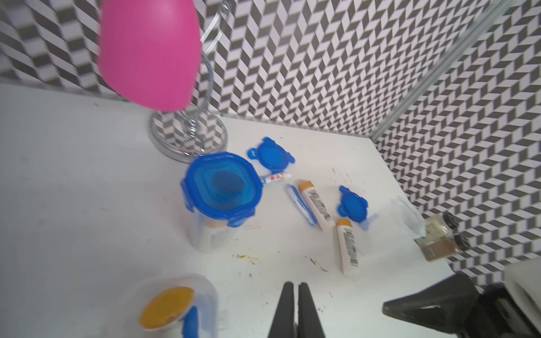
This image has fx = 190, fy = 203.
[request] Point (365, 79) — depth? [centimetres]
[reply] 60.8 cm
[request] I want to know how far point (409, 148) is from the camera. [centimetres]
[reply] 73.5 cm
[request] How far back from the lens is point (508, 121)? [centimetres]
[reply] 52.0 cm
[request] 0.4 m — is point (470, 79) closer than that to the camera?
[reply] no
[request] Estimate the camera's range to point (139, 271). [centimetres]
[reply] 25.7 cm
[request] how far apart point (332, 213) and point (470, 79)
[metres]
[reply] 0.595 m
